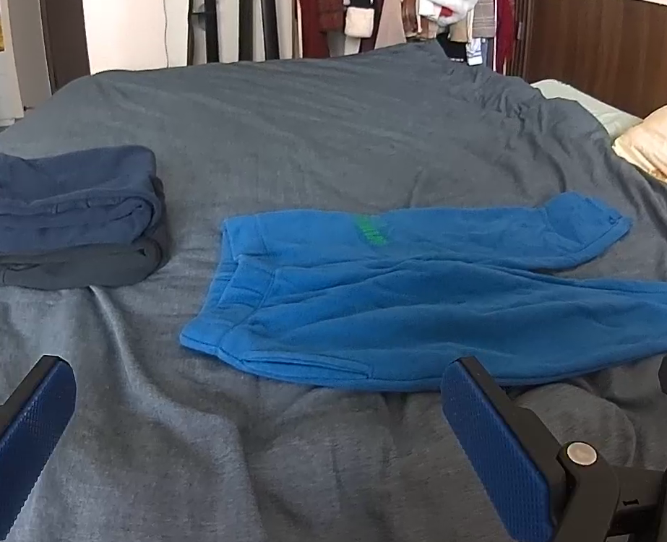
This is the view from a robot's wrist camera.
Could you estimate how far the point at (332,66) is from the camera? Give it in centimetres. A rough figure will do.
144 cm

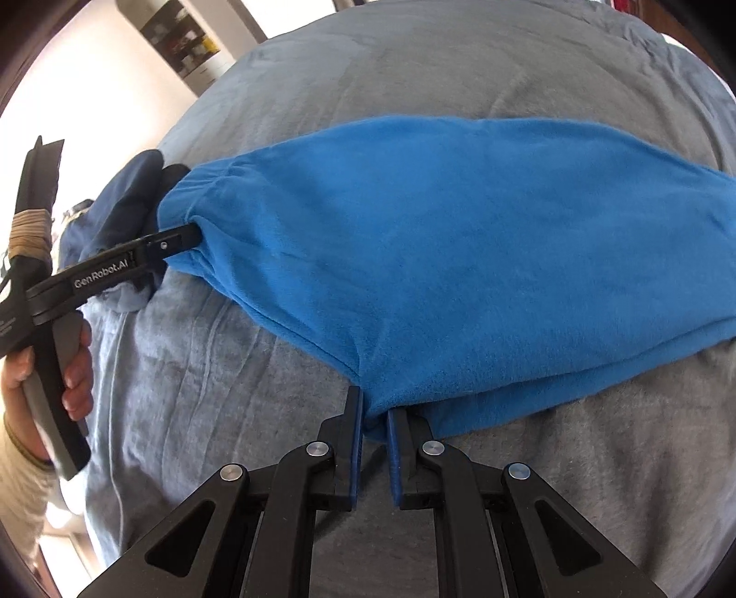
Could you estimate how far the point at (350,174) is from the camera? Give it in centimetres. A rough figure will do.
17 cm

